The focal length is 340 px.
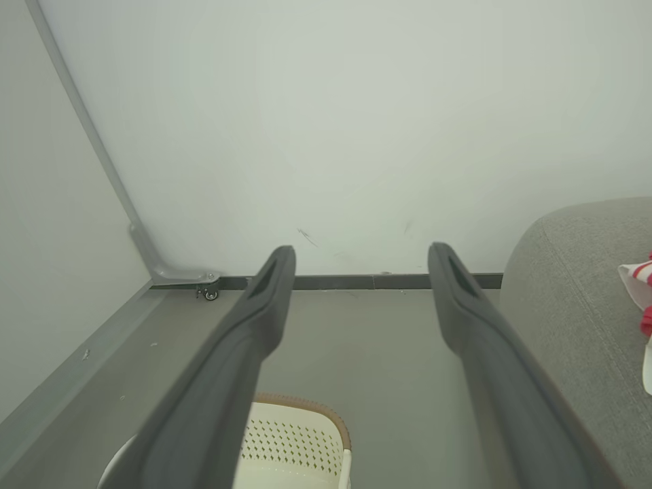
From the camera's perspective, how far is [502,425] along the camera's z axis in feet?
0.19

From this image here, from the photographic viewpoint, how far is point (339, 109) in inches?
28.43

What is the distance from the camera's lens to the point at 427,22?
60.6cm

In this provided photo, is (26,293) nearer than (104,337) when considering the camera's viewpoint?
Yes

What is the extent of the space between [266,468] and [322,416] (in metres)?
0.19

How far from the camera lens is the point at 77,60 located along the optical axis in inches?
32.73

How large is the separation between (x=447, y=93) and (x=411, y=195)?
0.21 meters

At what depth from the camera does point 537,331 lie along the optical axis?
14.64 inches

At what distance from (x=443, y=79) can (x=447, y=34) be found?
0.229ft

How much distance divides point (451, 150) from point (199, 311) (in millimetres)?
795

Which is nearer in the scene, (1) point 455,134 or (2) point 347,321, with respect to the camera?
(1) point 455,134

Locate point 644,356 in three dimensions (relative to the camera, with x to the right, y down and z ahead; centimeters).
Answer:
(24.9, 8.7, 23.9)

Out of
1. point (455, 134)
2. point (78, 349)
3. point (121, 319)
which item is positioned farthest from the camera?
point (121, 319)

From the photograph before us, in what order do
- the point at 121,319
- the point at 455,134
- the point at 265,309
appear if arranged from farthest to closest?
the point at 121,319
the point at 455,134
the point at 265,309

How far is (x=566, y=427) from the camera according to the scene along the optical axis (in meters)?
0.05

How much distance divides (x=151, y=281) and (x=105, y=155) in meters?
0.37

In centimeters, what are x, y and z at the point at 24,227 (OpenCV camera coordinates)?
(-63.6, -3.6, 73.3)

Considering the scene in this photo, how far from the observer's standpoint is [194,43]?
2.432 feet

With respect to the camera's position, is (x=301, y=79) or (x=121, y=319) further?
(x=121, y=319)

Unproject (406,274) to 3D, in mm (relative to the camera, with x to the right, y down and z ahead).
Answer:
(214, 77, 885)

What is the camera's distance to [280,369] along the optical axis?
0.76 m

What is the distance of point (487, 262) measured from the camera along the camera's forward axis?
0.81 metres

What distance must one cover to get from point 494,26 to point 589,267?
18.17 inches
